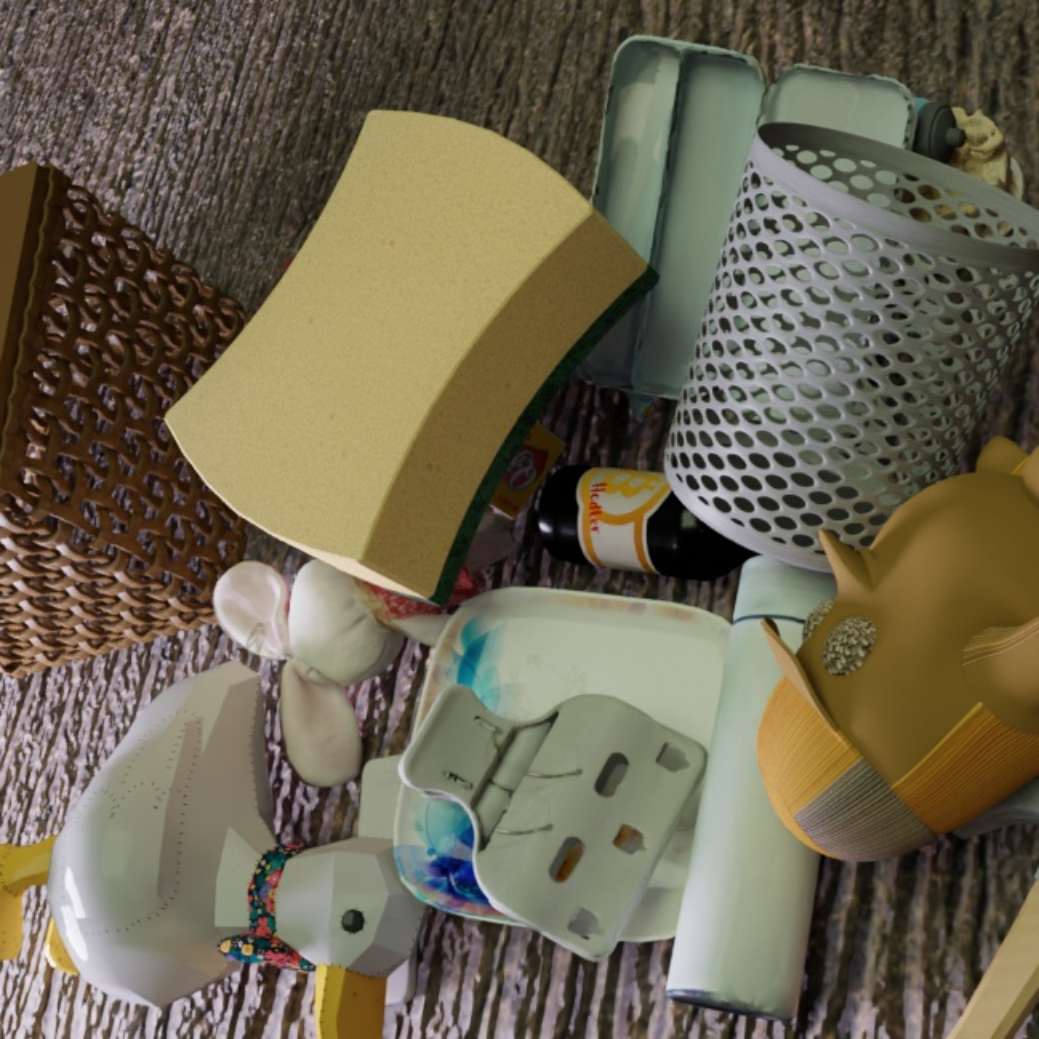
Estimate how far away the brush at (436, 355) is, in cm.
82.8
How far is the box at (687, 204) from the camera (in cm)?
84.6
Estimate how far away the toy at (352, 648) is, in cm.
91.0
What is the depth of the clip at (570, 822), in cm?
76.9
